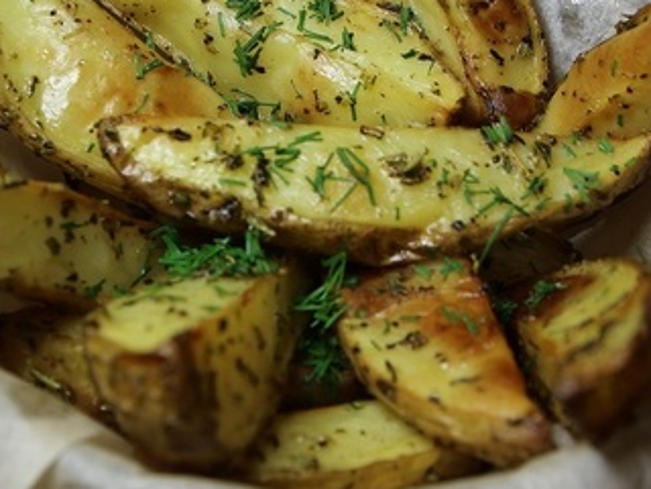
The wedge-cut potato piece at (371,180) is approximately 2.1 centimetres in width.
In camera coordinates, the pile of potato wedges at (306,168) has a depth of 37.6 centimetres.
